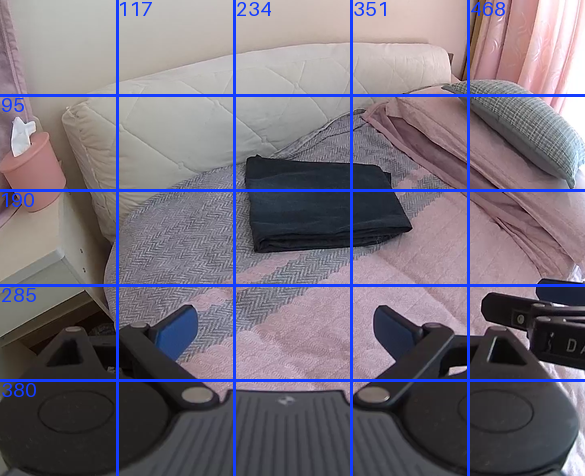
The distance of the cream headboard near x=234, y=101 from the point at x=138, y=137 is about 23 centimeters.
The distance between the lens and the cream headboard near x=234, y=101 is 64 centimeters.
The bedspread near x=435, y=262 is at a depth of 57 centimeters.
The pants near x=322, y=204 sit 61 centimeters from the camera.
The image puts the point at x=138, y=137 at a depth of 56 centimeters.
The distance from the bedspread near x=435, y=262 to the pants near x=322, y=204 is 26 centimeters.
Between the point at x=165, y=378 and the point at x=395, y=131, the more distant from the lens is the point at x=395, y=131.
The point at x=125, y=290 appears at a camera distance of 50 centimeters.
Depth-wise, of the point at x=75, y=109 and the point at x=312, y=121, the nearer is the point at x=75, y=109.
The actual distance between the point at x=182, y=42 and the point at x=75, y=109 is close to 33 centimeters.
